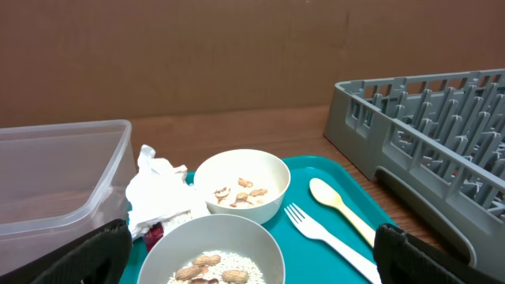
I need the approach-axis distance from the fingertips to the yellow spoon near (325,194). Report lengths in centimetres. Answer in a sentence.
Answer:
Only counting the approach direction, the yellow spoon near (325,194) is forward of the fingertip plane by 20.7 cm.
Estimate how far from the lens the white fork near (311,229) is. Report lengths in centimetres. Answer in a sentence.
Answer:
The depth of the white fork near (311,229) is 29.7 cm.
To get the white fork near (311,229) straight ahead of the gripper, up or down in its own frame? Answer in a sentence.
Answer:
In gripper coordinates, pointing straight at the white fork near (311,229) requires the gripper to move down.
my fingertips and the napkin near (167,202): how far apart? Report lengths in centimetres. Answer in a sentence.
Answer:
The napkin near (167,202) sits 19.9 cm from the gripper's fingertips.
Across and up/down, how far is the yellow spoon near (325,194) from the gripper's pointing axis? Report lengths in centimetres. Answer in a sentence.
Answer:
To center the yellow spoon near (325,194) on the tool axis, the gripper moves 9.7 cm right and 14.1 cm down.
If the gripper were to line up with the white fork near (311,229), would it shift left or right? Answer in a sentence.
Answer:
Relative to the gripper, the white fork near (311,229) is on the right.
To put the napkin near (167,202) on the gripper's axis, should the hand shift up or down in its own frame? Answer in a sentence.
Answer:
In the gripper's frame, the vertical direction toward the napkin near (167,202) is down.
